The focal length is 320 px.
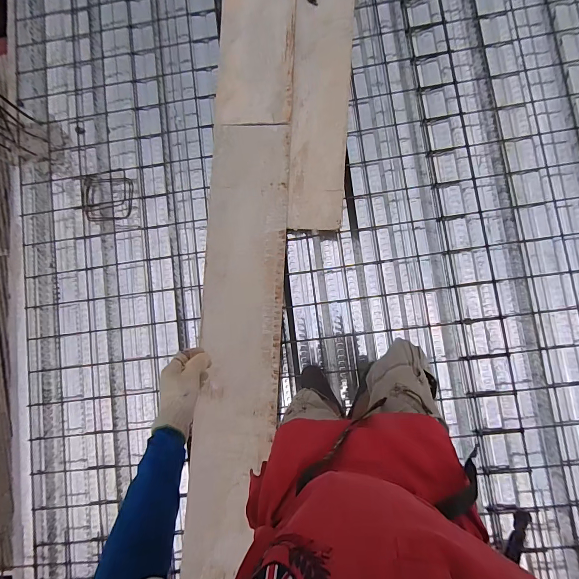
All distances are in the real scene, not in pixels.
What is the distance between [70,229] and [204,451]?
49.35 inches

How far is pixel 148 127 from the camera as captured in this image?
159.8 centimetres

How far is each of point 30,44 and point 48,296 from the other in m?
1.307

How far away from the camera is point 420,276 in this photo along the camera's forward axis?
1.372 meters

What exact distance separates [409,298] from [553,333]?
56.8 cm

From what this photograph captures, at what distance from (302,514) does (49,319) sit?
1.751 meters

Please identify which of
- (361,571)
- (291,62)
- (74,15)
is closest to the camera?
(361,571)

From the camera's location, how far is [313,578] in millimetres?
200

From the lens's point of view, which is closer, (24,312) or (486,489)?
(486,489)

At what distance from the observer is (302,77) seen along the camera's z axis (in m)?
1.450

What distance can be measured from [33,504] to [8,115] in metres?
1.821

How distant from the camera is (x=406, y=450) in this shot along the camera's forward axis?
53.6 cm

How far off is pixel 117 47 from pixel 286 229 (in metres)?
1.318

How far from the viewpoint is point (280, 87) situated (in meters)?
1.440

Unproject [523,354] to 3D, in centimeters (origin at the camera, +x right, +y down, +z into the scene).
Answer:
(97.3, 26.9, 135.4)

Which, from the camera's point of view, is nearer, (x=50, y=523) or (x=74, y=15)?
(x=50, y=523)

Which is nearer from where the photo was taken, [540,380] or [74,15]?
[540,380]

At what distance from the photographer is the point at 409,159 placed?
4.919 ft

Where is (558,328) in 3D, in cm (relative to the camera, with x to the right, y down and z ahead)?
(108.4, 15.6, 131.0)

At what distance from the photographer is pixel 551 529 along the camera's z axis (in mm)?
1281

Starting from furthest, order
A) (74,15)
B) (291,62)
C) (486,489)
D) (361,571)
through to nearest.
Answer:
(74,15) → (291,62) → (486,489) → (361,571)

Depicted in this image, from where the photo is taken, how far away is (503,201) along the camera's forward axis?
1464 millimetres

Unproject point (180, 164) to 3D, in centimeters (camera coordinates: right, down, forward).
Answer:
(-53.4, -61.3, 159.3)
